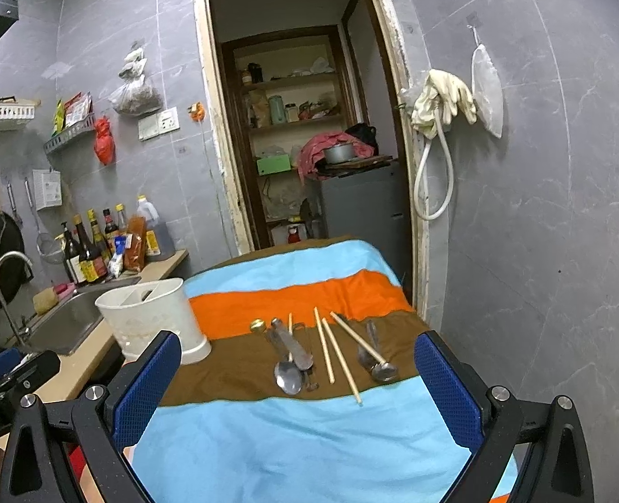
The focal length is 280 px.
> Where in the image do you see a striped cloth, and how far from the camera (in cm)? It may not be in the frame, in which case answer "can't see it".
(293, 446), 23.5cm
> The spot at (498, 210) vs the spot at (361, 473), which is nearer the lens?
The spot at (361, 473)
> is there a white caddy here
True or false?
True
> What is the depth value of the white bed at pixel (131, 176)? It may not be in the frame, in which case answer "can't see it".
can't see it
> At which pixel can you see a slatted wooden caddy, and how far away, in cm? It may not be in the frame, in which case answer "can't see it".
can't see it
